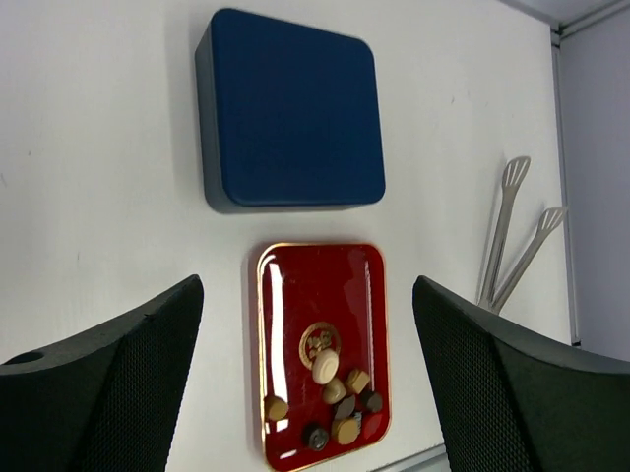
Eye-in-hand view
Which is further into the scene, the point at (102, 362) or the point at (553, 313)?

point at (553, 313)

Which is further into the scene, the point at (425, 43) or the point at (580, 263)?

point at (580, 263)

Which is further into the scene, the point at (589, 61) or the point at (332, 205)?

point at (589, 61)

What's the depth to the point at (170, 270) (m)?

0.368

